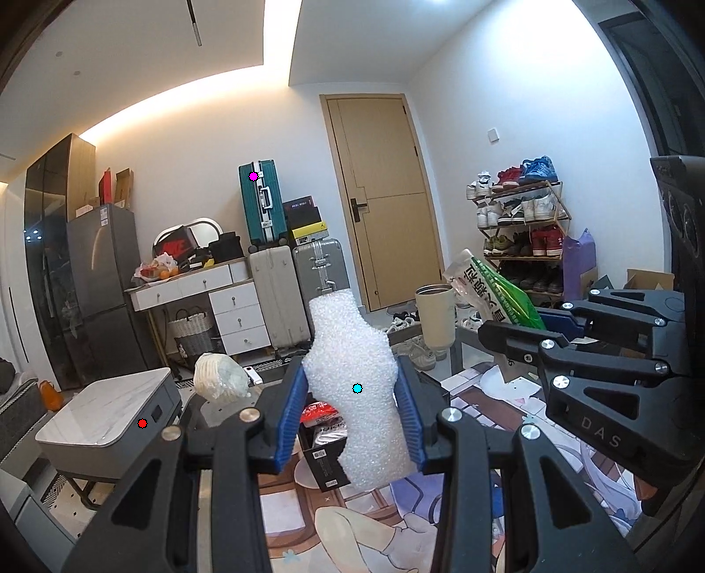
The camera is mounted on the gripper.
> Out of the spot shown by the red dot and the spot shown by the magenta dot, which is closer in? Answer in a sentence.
That would be the spot shown by the red dot.
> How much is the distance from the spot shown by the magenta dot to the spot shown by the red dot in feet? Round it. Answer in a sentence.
It's about 5 feet.
